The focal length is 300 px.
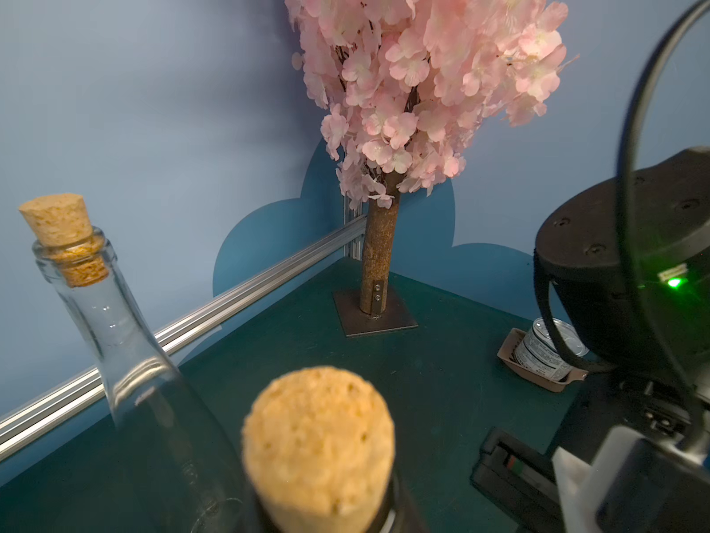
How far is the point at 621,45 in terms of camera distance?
48.4 centimetres

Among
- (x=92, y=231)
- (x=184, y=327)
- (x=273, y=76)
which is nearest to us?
(x=92, y=231)

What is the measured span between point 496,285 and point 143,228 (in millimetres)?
685

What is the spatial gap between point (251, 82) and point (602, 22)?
0.511 metres

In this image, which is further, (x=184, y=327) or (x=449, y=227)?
(x=449, y=227)

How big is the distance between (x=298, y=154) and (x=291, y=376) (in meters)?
0.591

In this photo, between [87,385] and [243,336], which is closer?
[87,385]

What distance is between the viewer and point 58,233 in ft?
0.377

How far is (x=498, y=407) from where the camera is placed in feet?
1.468

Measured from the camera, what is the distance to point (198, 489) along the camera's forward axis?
18.7cm

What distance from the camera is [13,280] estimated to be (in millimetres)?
293

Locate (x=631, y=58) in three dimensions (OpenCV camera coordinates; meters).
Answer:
(0.384, -0.271, 0.484)

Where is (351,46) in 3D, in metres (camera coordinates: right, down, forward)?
(-0.006, -0.234, 0.362)

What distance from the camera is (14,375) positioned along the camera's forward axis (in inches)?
12.11

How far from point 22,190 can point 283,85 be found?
393 mm

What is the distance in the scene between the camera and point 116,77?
0.330 metres

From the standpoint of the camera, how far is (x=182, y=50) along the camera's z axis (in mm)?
381
